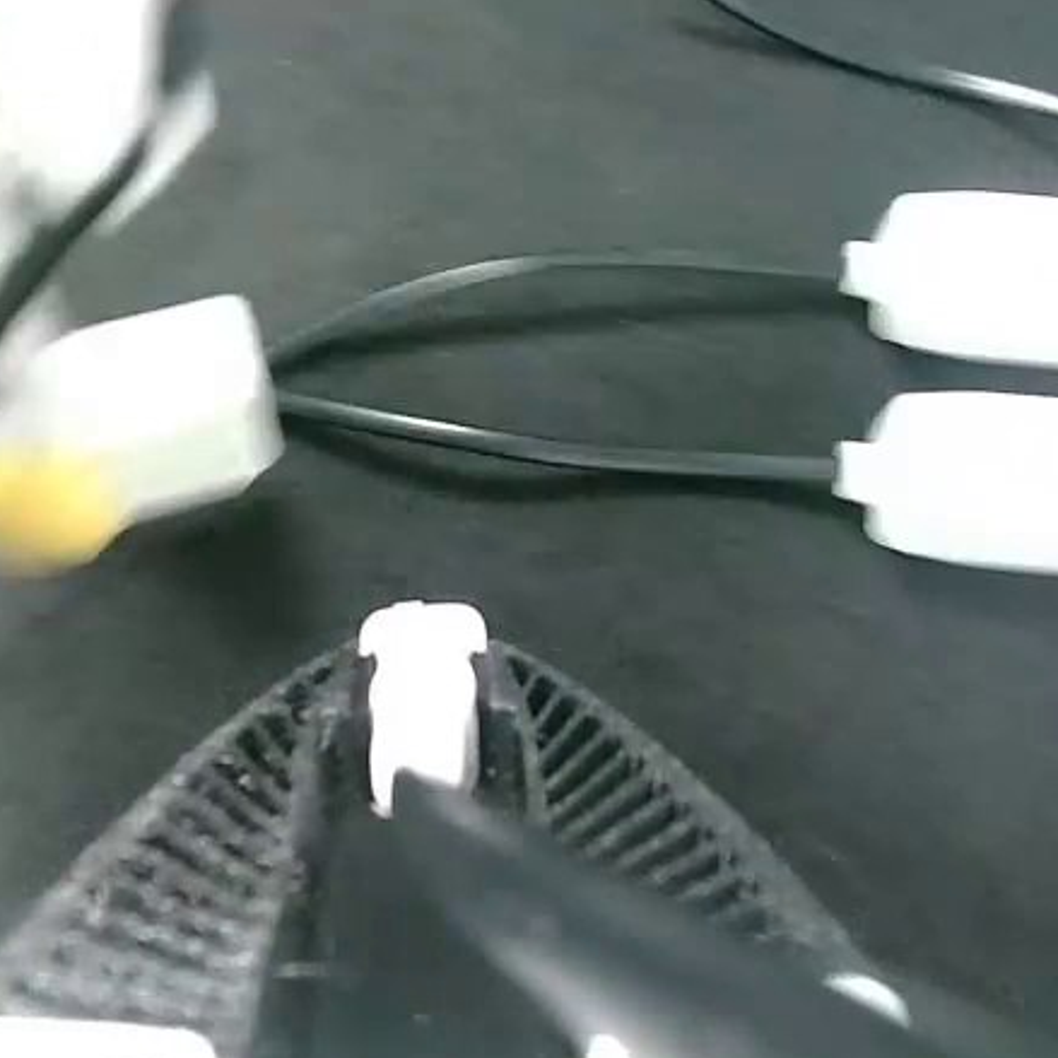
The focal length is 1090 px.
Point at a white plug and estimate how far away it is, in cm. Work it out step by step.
Position in the image: (965, 478)
Edges: (1008, 566), (1019, 396)
Span in pixels = sqrt((1019 - 1008)^2 + (566 - 396)^2) = 170 px
Physical span: about 3.3 cm
Depth = focal length * physical span / span in pixels = 1090 * 3.3 / 170 = 21.2 cm
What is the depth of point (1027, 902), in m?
0.192
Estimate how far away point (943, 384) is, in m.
0.228
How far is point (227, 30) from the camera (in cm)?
26.2
